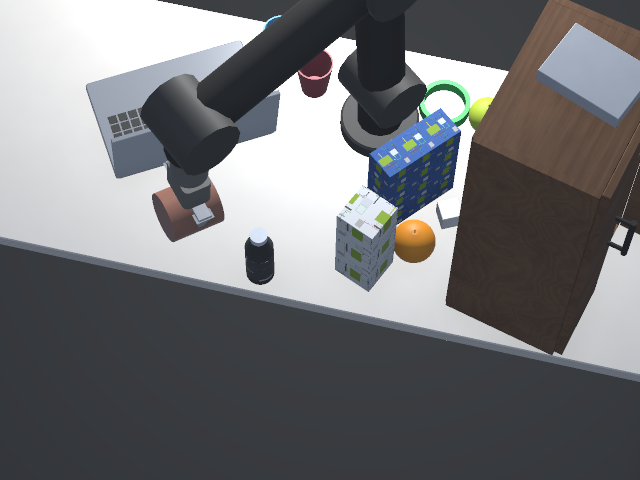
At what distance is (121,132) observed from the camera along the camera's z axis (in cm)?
343.2

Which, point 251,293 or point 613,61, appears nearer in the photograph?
point 613,61

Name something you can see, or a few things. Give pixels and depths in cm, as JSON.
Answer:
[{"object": "box", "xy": [416, 164], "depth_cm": 320.3}, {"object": "cup", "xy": [316, 75], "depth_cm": 349.7}]

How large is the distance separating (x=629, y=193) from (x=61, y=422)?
136.9cm

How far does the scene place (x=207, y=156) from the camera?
9.689ft

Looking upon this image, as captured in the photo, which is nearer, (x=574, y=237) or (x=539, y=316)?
(x=574, y=237)

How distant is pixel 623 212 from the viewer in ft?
11.095

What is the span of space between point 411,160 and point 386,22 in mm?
260

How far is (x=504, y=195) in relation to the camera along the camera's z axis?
9.401 ft

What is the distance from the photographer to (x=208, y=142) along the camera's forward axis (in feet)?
9.575

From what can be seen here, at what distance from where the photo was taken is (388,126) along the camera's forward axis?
332.9 centimetres

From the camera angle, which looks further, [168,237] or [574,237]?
[168,237]

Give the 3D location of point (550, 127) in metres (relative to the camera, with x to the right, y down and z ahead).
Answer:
(0.340, -0.166, 2.788)

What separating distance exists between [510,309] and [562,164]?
19.05 inches

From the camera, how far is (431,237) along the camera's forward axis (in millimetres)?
3291

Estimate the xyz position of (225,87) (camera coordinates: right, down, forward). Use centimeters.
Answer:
(-14.7, -23.6, 293.2)

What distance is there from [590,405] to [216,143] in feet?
4.534

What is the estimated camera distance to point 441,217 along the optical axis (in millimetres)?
3338
